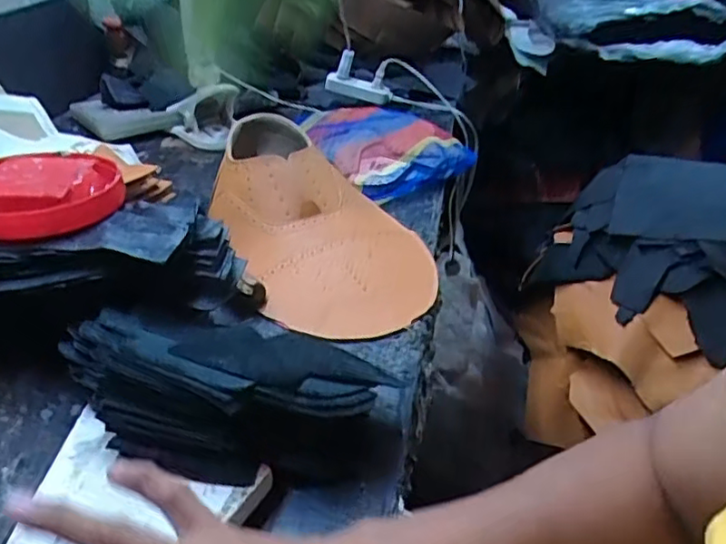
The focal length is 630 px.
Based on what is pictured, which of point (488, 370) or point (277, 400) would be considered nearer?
point (277, 400)

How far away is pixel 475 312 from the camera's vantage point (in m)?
1.262

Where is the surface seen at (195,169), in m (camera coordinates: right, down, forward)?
(-0.212, -0.131, 0.792)

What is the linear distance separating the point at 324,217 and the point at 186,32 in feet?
1.359

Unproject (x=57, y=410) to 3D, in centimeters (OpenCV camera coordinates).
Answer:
(-21.5, 9.7, 43.7)

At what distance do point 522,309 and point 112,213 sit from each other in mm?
740

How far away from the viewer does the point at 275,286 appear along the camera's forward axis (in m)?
0.551

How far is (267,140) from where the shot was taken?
2.241ft

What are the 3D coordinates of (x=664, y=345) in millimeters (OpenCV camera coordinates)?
(410, 101, 868)

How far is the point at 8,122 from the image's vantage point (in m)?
0.734

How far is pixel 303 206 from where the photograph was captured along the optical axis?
592 millimetres

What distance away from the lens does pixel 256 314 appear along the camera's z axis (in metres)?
0.530

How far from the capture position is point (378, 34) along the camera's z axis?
1120 millimetres

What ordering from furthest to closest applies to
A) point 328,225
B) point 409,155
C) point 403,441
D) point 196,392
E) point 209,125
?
1. point 209,125
2. point 409,155
3. point 328,225
4. point 403,441
5. point 196,392

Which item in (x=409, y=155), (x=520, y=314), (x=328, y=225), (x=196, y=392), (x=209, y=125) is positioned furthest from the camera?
(x=520, y=314)

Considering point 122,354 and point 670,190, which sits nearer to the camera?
point 122,354

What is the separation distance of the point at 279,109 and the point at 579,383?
23.91 inches

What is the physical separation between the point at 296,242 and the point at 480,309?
79.0cm

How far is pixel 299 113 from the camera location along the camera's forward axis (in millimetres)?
927

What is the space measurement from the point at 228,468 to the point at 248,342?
9.0cm

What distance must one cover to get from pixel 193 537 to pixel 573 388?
79.9 centimetres

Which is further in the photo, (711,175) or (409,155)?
(711,175)

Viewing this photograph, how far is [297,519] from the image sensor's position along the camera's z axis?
0.367 meters
